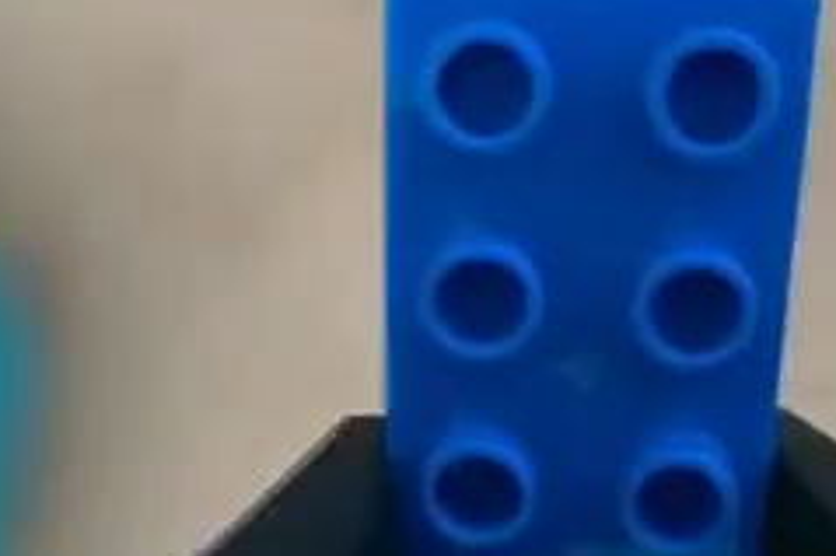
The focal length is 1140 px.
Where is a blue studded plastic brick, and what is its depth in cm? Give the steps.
Pixel: (596, 85)
Endpoints: (389, 338), (777, 350)
Apparent span = √((777 - 389)² + (350 - 338)²) = 388 px
Actual span ≈ 3.0 cm
Distance = focal length · actual span / apparent span = 1140 · 3.0 / 388 = 8.8 cm
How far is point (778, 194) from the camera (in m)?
0.08
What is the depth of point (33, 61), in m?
0.21
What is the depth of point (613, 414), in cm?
8.9
